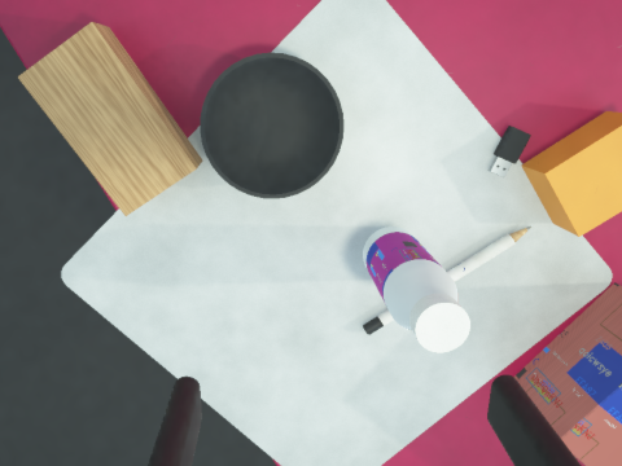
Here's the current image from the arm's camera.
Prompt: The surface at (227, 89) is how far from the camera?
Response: about 351 millimeters

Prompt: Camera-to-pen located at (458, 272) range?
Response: about 409 millimeters

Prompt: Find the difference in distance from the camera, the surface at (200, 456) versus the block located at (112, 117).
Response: about 848 millimeters

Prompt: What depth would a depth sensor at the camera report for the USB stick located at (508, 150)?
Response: about 385 millimeters

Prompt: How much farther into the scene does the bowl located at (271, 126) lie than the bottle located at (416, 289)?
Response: about 64 millimeters

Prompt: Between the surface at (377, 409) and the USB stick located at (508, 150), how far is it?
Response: about 235 millimeters

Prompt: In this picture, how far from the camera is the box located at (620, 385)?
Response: about 369 millimeters

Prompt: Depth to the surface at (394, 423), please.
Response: about 455 millimeters

